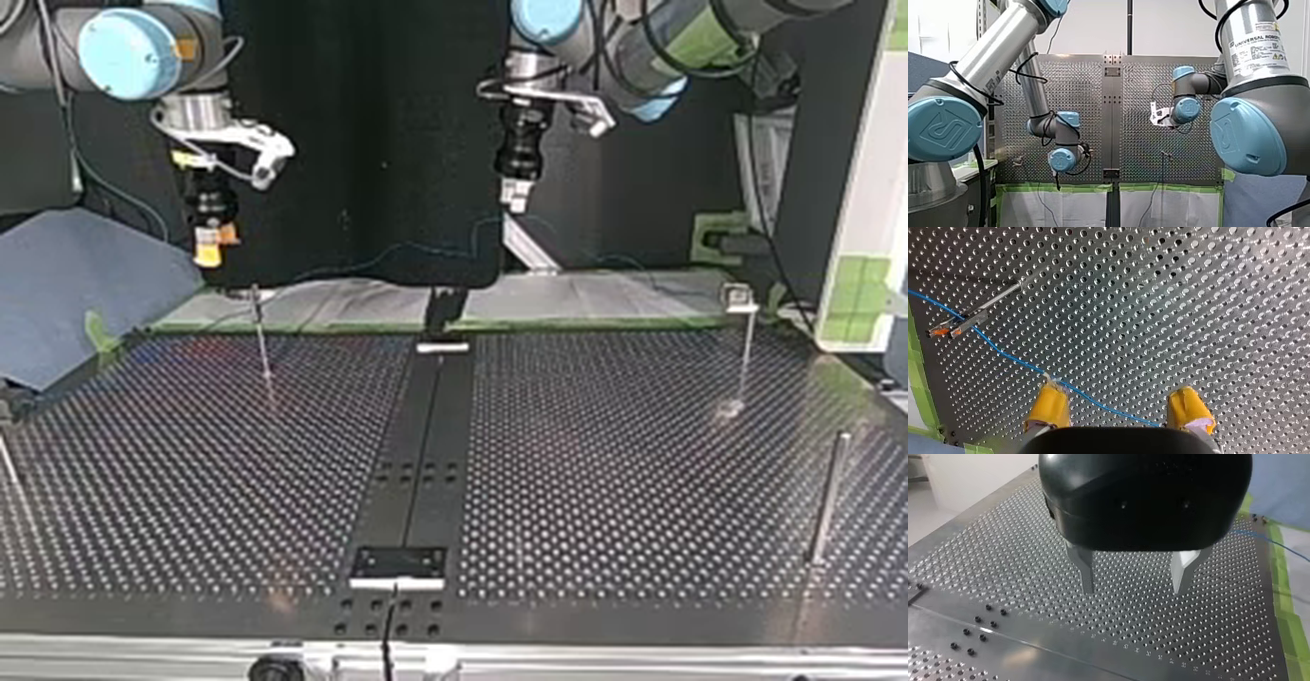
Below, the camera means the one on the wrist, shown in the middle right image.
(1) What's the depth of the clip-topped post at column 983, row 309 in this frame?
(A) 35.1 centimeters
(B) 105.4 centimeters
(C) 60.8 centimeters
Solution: (A) 35.1 centimeters
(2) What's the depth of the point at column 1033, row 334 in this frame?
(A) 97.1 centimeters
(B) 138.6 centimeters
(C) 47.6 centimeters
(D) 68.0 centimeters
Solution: (C) 47.6 centimeters
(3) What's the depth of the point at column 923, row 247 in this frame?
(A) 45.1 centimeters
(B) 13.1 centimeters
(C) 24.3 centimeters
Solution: (A) 45.1 centimeters
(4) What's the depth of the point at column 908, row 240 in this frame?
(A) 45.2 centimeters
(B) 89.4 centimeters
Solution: (A) 45.2 centimeters
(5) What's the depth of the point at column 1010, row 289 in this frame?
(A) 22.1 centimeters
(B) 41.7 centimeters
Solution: (B) 41.7 centimeters
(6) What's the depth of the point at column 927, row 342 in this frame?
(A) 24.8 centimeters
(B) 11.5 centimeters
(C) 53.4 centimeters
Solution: (C) 53.4 centimeters
